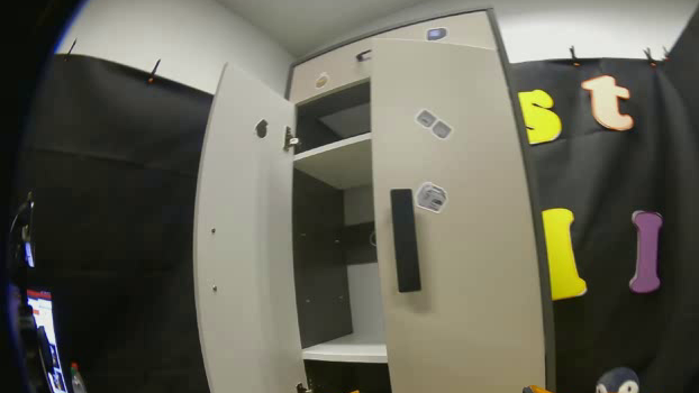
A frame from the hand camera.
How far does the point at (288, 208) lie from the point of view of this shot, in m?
0.684 metres.
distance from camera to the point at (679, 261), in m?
0.683 metres.
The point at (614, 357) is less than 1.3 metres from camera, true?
Yes.
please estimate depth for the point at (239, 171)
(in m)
0.583 metres.
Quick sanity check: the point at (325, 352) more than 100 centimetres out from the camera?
No.
